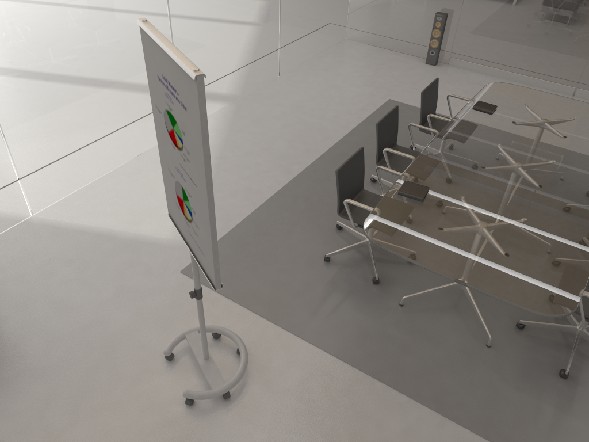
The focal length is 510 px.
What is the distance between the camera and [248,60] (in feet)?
20.3

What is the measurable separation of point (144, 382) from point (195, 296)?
791 millimetres

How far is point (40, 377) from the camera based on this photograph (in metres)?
3.18

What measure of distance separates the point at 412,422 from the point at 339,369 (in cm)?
54

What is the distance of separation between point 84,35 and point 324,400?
3.42 metres

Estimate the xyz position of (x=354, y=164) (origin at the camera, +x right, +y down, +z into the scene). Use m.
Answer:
(0.46, -0.43, 3.88)

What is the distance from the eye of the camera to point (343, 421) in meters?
3.02

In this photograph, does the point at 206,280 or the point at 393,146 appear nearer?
the point at 206,280

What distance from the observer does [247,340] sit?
11.3 feet

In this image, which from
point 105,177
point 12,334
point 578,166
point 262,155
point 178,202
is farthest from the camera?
point 262,155

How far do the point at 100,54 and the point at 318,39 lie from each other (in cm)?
383

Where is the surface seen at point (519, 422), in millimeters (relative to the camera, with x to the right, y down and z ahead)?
(1341, 1204, 3046)

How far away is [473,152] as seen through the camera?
4.08m

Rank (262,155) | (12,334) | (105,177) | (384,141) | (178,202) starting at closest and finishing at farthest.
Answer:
(178,202) → (12,334) → (384,141) → (105,177) → (262,155)

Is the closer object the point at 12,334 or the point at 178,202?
the point at 178,202

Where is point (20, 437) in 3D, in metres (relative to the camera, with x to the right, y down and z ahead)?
(-1.54, 1.22, 2.88)

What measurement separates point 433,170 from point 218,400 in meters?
2.25

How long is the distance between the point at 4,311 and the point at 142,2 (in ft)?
9.38

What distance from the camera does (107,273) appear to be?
391 centimetres

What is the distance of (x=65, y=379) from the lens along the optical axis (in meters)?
3.18

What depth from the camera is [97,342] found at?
11.2ft

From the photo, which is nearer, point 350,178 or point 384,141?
point 350,178

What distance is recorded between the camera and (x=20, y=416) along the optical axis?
2977mm
